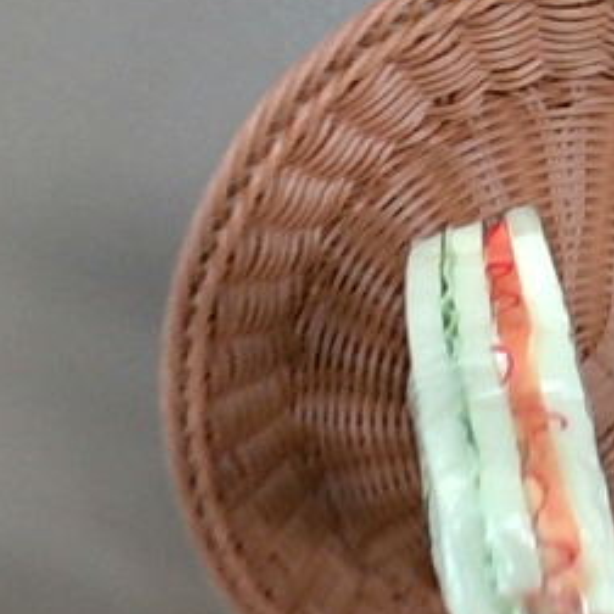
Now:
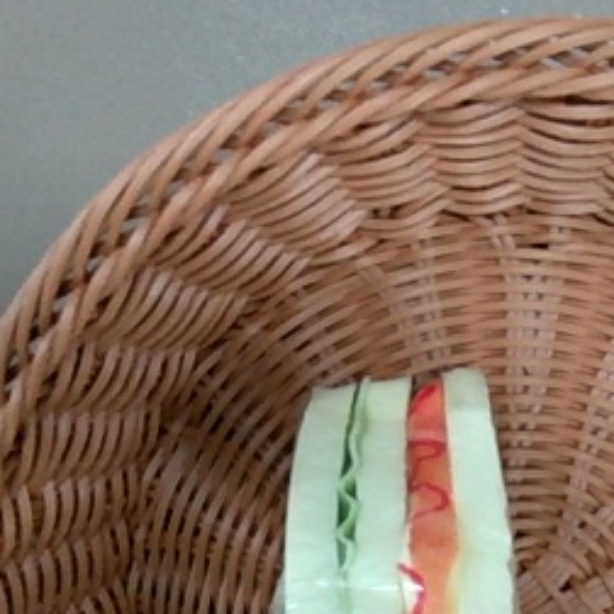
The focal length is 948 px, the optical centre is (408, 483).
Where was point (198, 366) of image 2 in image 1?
[324, 240]
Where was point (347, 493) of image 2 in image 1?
[447, 308]
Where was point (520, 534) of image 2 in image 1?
[580, 328]
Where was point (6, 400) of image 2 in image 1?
[203, 277]
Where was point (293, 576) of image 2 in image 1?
[419, 365]
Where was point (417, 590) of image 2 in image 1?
[507, 359]
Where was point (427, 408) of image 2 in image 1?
[496, 240]
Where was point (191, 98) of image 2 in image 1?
[287, 39]
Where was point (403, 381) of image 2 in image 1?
[476, 224]
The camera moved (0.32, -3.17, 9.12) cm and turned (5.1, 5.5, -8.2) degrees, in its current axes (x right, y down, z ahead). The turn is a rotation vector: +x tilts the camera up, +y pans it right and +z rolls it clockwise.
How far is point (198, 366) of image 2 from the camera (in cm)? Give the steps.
Same point in image 1: (324, 240)
Lens distortion: small
Without the rotation = (324, 240) rotated by (-5.1, -5.5, 8.2) degrees = (263, 310)
Disparity in x = 263 - 198 = 65 px
Pixels from centre = 263 - 408 = -145 px
Depth = (focal length * move right - pixels from centre * move ahead) / disparity = (948 * 0.32 - (-145) * 9.12) / 65 = (303.36 - (-1322.4)) / 65 = 1625.76 / 65 = 25.0 cm
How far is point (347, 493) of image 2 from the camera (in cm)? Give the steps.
Same point in image 1: (447, 308)
Lens distortion: small
Without the rotation = (447, 308) rotated by (-5.1, -5.5, 8.2) degrees = (375, 395)
Disparity in y = 395 - 493 = -98 px
Pixels from centre = 395 - 483 = -88 px
Depth = (focal length * move down - pixels from centre * move ahead) / disparity = (948 * (-3.17) - (-88) * 9.12) / (-98) = (-3005.16 - (-802.56)) / (-98) = -2202.6 / (-98) = 22.5 cm
